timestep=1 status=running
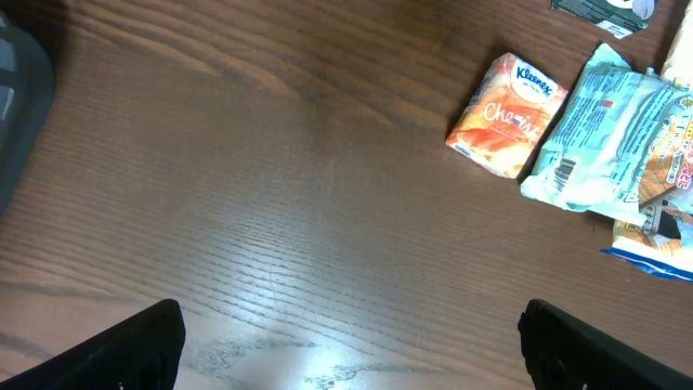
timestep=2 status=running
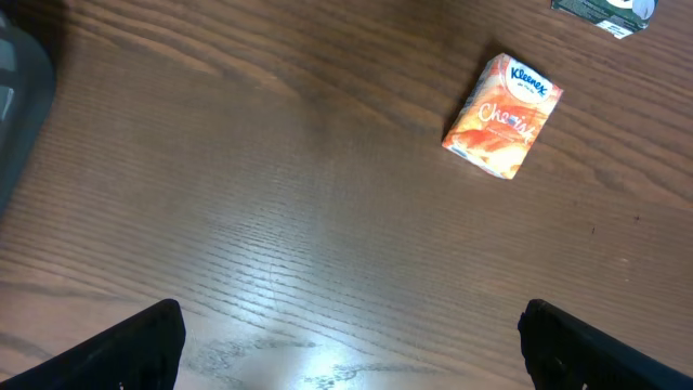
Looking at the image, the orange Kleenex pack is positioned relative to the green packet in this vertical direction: down.
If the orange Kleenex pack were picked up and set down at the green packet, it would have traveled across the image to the right.
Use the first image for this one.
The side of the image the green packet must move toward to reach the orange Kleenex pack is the left.
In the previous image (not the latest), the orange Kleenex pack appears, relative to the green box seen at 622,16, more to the left.
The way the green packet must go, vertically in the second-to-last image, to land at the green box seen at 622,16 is up.
